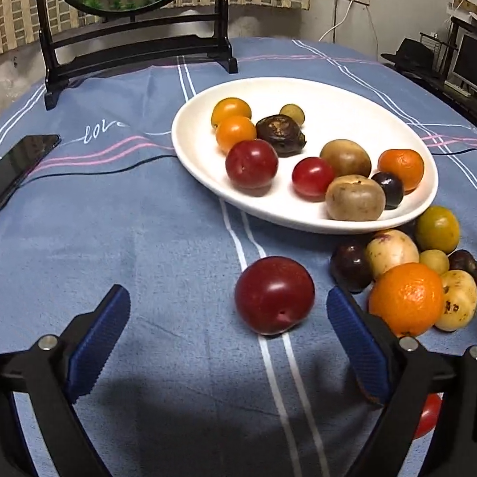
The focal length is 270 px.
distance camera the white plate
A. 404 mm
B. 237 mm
B.
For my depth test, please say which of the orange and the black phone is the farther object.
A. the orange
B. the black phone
B.
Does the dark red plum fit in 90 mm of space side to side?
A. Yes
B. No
A.
